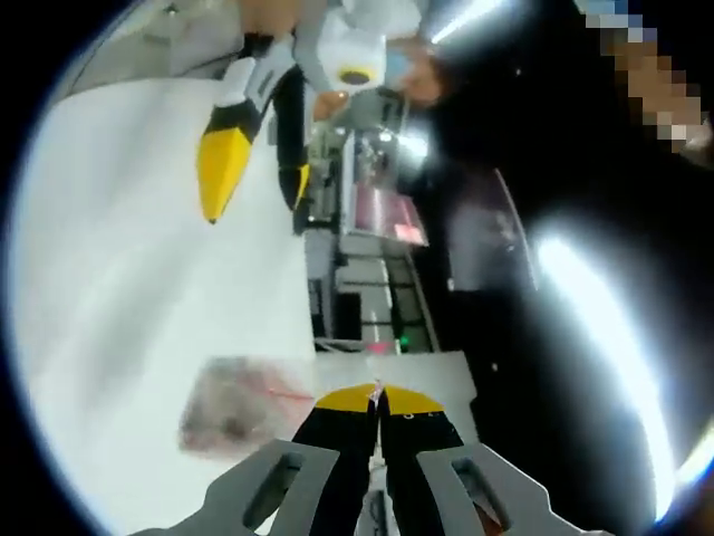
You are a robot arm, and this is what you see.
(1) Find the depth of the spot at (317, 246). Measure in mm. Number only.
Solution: 2480
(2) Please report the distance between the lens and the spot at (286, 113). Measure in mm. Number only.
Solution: 169
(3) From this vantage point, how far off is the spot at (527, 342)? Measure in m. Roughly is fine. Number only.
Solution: 2.15
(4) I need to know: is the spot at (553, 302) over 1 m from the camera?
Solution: Yep
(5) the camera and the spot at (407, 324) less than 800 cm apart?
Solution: Yep
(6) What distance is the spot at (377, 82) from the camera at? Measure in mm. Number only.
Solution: 146
